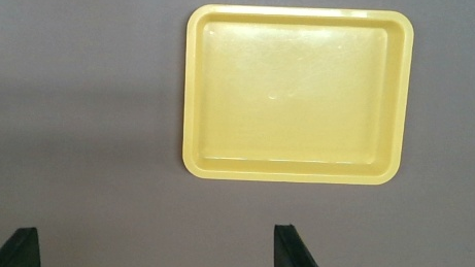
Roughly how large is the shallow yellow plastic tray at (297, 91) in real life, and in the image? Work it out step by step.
True span ≈ 33.3 cm
Edges: (186, 91), (406, 98)
Apparent span = √((406 − 186)² + (98 − 91)²) = 220 px
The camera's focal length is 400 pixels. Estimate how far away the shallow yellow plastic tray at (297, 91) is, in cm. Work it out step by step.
Distance from the camera = focal length × true span / apparent span = 400 × 33.3 / 220 = 60.5 cm
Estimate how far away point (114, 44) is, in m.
0.620
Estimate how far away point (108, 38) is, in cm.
61.9
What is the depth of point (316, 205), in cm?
64.6
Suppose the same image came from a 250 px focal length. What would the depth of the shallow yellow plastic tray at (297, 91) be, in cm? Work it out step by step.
Distance from the camera = focal length × true span / apparent span = 250 × 33.3 / 220 = 37.8 cm
